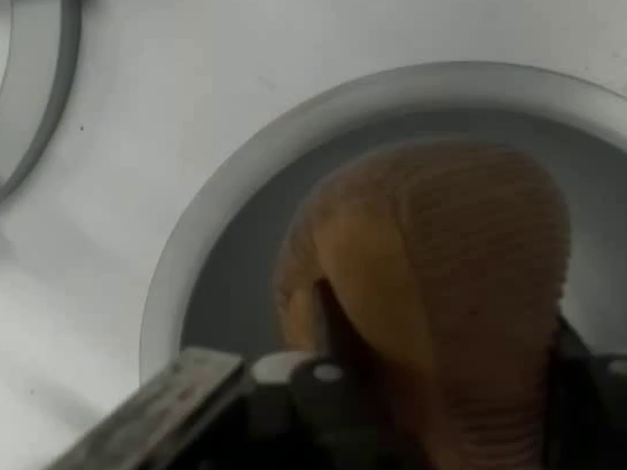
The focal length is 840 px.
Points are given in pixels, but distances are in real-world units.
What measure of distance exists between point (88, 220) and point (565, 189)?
0.393 feet

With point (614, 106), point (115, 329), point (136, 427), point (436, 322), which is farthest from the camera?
point (115, 329)

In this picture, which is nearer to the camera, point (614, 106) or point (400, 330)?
point (400, 330)

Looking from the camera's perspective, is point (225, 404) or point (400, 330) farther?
point (400, 330)

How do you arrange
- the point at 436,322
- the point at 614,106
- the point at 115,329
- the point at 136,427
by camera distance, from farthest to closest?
the point at 115,329 → the point at 614,106 → the point at 436,322 → the point at 136,427

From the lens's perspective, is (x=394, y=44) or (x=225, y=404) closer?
(x=225, y=404)

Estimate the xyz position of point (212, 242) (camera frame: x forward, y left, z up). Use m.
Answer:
(0.210, 0.025, -0.002)

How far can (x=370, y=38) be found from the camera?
0.20m

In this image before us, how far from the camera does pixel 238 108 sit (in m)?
0.21

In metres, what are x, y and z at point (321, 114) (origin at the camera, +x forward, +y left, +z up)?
(0.203, -0.002, 0.029)

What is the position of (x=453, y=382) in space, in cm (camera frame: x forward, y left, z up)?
(14.1, -2.3, -2.5)

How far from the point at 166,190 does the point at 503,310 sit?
4.03 inches

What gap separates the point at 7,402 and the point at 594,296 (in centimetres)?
15.9

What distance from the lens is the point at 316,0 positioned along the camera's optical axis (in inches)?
7.88

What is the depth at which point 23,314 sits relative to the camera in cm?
22.4

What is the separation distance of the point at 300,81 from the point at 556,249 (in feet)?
0.28

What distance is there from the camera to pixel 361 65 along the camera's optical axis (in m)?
0.20

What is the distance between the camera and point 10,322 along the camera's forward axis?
8.83 inches

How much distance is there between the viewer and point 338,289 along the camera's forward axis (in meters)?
0.15

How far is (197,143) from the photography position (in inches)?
8.27

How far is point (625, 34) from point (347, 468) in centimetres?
14.0

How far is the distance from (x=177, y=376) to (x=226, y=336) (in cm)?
9.0

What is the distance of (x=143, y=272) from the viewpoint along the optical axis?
0.718 feet
